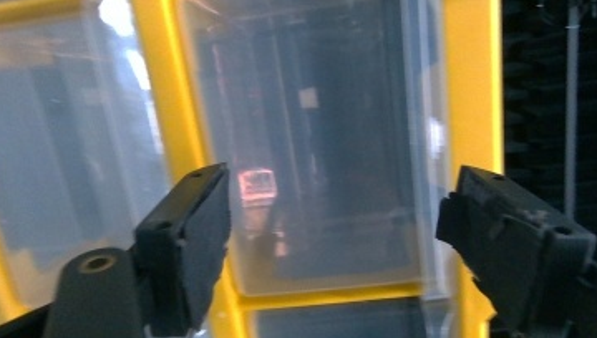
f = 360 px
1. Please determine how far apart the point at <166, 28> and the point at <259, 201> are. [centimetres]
Approx. 6.5 cm
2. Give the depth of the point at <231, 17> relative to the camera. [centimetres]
Approx. 11.4 cm
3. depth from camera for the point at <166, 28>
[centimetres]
Approx. 11.5 cm
